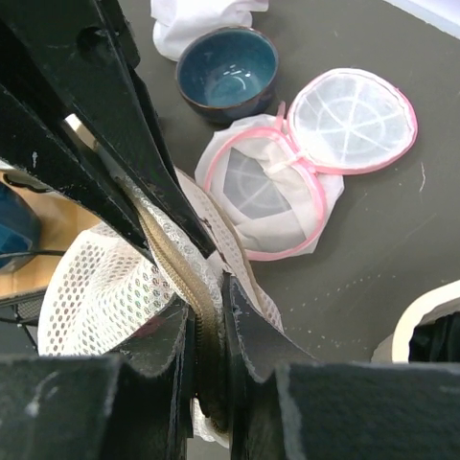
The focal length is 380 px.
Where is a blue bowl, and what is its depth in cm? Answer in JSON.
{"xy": [227, 69], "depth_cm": 55.4}
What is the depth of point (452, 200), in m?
0.441
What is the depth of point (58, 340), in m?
0.207
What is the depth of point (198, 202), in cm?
17.0
